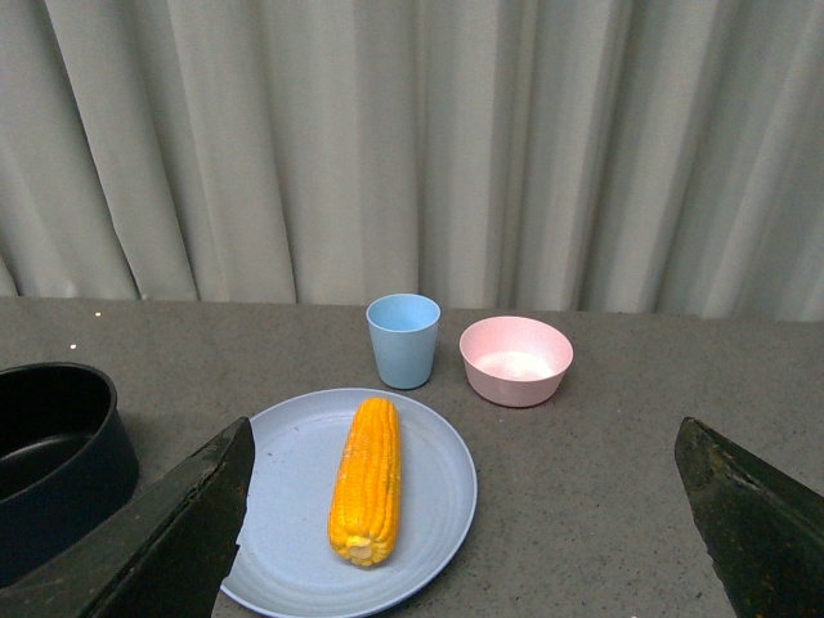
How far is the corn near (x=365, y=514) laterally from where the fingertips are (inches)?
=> left by 1.7 in
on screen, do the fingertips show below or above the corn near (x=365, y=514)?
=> above
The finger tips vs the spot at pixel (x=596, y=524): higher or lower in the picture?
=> higher
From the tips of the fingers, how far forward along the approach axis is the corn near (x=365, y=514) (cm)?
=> 16.5 cm
